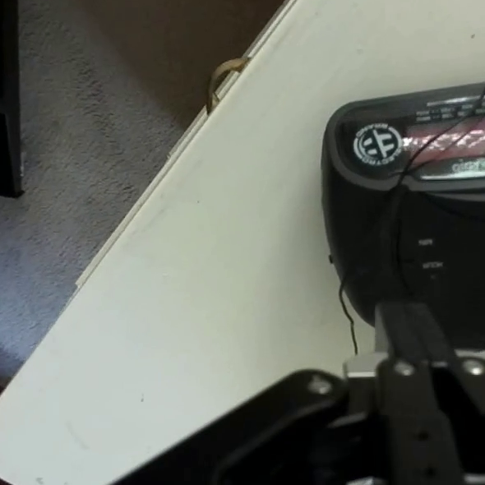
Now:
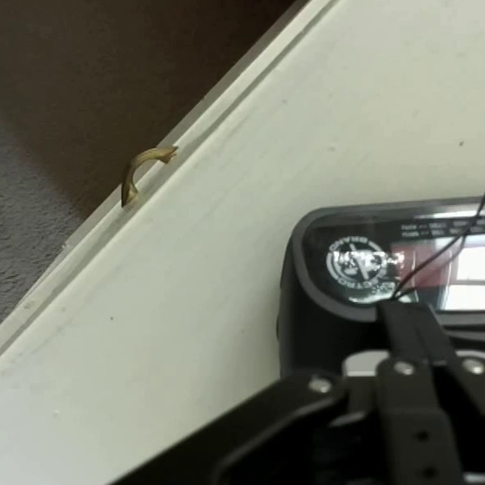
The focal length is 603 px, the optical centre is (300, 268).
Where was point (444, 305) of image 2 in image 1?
[445, 174]
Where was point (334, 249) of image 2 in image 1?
[360, 135]
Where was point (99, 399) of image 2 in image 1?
[194, 263]
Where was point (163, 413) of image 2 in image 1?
[242, 274]
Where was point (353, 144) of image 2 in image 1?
[377, 46]
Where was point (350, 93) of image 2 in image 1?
[371, 2]
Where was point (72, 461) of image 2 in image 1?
[180, 310]
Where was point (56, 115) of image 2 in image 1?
[151, 34]
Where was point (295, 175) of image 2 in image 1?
[330, 76]
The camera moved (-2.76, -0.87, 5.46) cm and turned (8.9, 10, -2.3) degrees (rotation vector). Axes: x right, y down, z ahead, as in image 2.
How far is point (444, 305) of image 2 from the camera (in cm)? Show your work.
In image 1: (445, 174)
Lens distortion: small
Without the rotation = (445, 174) rotated by (-8.9, -10, 2.3) degrees = (338, 273)
Shift in x = 338 − 444 = -106 px
Pixels from centre = 338 − 300 = 38 px
Depth = (focal length × move right − pixels from centre × move ahead) ÷ shift = (603 × (-2.76) − 38 × 5.46) ÷ (-106) = (-1664.28 − 207.48) ÷ (-106) = -1871.76 ÷ (-106) = 17.7 cm
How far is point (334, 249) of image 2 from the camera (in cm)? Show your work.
In image 1: (360, 135)
Lens distortion: small
Without the rotation = (360, 135) rotated by (-8.9, -10, 2.3) degrees = (257, 231)
Shift in x = 257 − 334 = -77 px
Pixels from centre = 257 − 300 = -43 px
Depth = (focal length × move right − pixels from centre × move ahead) ÷ shift = (603 × (-2.76) − (-43) × 5.46) ÷ (-77) = (-1664.28 − (-234.78)) ÷ (-77) = -1429.5 ÷ (-77) = 18.6 cm
